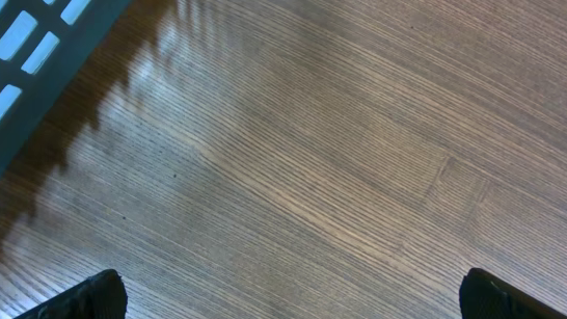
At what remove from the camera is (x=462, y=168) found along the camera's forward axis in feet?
0.819

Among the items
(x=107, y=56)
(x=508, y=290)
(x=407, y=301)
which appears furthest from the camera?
(x=107, y=56)

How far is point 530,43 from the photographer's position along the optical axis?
26.7 centimetres

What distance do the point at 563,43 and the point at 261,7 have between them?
247 millimetres

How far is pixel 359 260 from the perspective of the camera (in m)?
0.237

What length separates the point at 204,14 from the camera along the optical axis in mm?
264

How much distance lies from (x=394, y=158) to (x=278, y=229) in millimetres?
100

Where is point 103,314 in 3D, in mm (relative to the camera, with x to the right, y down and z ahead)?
(-46, 39, 86)

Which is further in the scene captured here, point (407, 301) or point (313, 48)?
point (313, 48)

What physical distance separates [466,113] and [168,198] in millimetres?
233

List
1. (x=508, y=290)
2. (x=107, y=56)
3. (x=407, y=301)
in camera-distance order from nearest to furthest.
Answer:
(x=508, y=290)
(x=407, y=301)
(x=107, y=56)

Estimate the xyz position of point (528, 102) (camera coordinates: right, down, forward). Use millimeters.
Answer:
(194, -45, 259)

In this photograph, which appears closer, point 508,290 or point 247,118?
point 508,290

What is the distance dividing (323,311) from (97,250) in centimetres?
16.2

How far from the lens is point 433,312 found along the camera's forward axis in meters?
0.233

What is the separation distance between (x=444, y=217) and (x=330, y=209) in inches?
3.37

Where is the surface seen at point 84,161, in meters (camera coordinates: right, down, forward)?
(-0.141, 0.002, 0.243)

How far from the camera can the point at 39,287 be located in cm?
22.9

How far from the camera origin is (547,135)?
0.838ft

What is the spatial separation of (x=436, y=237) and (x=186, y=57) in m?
0.229

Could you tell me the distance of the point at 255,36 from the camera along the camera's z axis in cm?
26.2

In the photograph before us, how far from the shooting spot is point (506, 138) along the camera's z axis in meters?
0.254
